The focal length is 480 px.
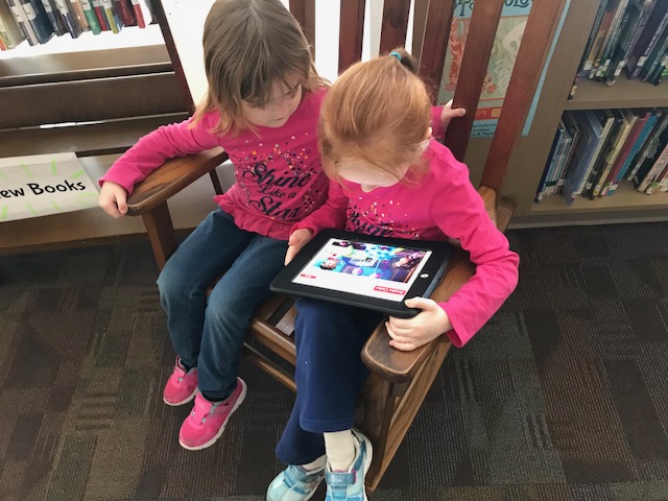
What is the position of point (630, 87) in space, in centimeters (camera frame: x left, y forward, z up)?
(-74, 119, 40)

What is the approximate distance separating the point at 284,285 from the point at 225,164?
0.92 metres

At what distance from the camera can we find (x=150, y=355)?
1276mm

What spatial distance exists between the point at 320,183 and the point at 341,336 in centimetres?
34

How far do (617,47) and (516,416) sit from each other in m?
0.90

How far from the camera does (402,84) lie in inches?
24.1

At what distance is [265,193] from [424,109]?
0.42m

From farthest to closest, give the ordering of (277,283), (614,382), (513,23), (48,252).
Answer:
1. (48,252)
2. (614,382)
3. (513,23)
4. (277,283)

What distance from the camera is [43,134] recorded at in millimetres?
1249

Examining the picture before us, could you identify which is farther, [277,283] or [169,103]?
[169,103]

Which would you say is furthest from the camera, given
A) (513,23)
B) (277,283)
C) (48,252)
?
(48,252)

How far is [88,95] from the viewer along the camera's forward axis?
1.18 meters

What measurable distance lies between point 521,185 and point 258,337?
0.85m

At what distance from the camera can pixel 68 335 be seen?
133 cm

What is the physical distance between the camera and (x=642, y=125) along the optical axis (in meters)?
1.25

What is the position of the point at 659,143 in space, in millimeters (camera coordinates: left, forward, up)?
(-907, 1343, 298)

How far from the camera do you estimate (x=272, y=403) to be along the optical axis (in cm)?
117

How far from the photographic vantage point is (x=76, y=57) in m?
1.23

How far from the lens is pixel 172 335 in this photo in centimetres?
102

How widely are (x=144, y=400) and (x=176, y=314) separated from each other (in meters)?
0.36

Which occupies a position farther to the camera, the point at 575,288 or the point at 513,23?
the point at 575,288

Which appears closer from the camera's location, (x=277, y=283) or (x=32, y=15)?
(x=277, y=283)

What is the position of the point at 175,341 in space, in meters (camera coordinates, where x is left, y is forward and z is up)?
(0.34, 1.03, -0.20)
